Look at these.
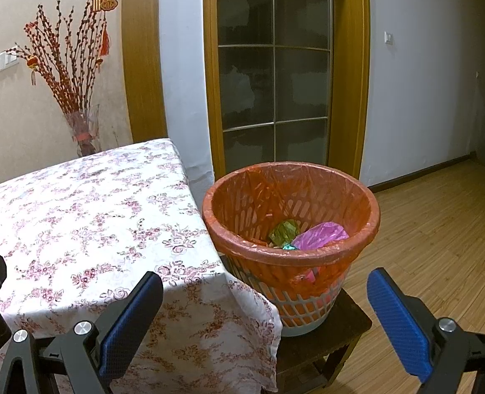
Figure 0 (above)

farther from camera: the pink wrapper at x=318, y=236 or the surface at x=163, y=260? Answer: Of the two, the pink wrapper at x=318, y=236 and the surface at x=163, y=260, the farther is the pink wrapper at x=318, y=236.
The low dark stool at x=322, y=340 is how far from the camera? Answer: In this image, the depth of the low dark stool at x=322, y=340 is roughly 44.9 cm.
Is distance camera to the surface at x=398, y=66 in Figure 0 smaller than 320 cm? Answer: yes
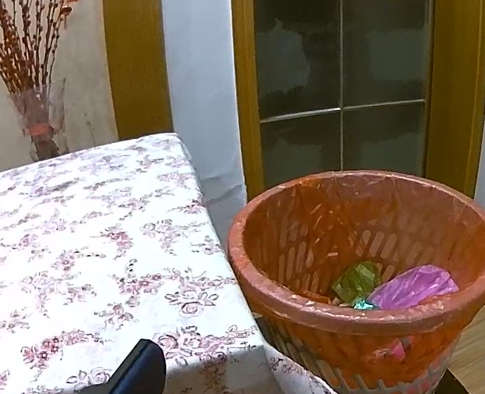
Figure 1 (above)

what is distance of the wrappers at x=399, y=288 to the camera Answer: Along the camera's viewing axis, the wrappers at x=399, y=288 is 45.4 cm out.
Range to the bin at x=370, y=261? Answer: Relative to the camera, the bin at x=370, y=261 sits at a depth of 53.9 cm.
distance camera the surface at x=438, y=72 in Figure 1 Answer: The range from the camera to the surface at x=438, y=72 in Figure 1 is 160.1 cm.
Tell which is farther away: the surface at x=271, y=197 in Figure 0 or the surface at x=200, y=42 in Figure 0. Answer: Between the surface at x=271, y=197 in Figure 0 and the surface at x=200, y=42 in Figure 0, the object deeper in the scene is the surface at x=200, y=42 in Figure 0.
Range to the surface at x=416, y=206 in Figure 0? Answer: Relative to the camera, the surface at x=416, y=206 in Figure 0 sits at a depth of 167.4 cm.
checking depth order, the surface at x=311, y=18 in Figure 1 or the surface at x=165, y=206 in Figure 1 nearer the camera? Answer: For the surface at x=311, y=18 in Figure 1 versus the surface at x=165, y=206 in Figure 1, closer to the camera is the surface at x=165, y=206 in Figure 1.
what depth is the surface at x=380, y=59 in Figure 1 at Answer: The z-distance from the camera to the surface at x=380, y=59 in Figure 1 is 158.2 cm.
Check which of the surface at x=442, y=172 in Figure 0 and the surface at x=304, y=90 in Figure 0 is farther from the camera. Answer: When the surface at x=442, y=172 in Figure 0 and the surface at x=304, y=90 in Figure 0 are compared by camera distance, the farther is the surface at x=442, y=172 in Figure 0.
